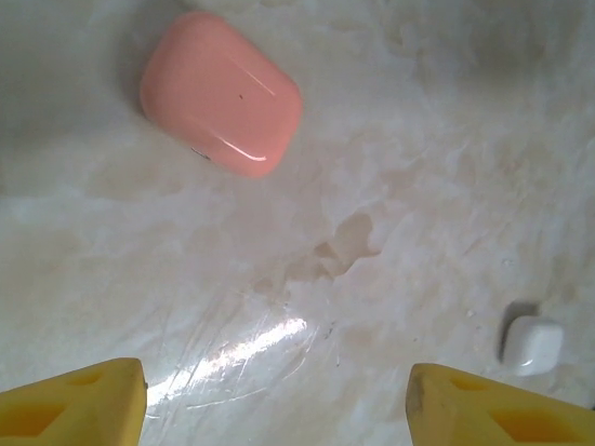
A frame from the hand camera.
Which is the more distant of the spot at pixel (329, 82) and the spot at pixel (293, 110)? -> the spot at pixel (329, 82)
Give me the depth of the white case @ (532, 345). -> roughly 0.314 metres
In this picture, how far from the camera is the spot at pixel (272, 213)? -> roughly 0.188 metres
The white case @ (532, 345) from the spot at pixel (329, 82), distance? -> roughly 0.247 metres
